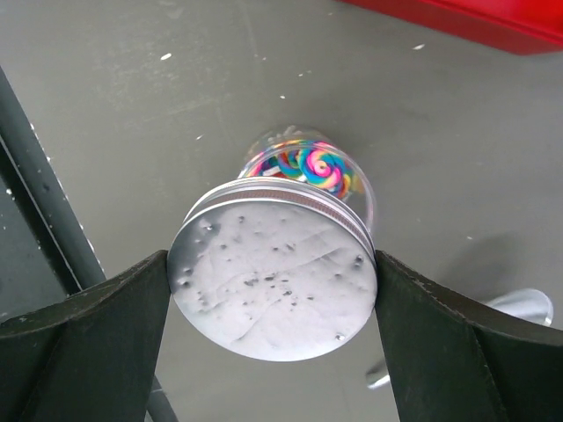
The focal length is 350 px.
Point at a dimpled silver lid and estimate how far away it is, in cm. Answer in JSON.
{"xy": [273, 265], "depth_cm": 12.5}
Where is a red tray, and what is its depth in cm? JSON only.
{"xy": [519, 26], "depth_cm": 20.1}
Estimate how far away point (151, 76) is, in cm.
25.6
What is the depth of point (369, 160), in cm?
28.2
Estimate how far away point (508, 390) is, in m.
0.06
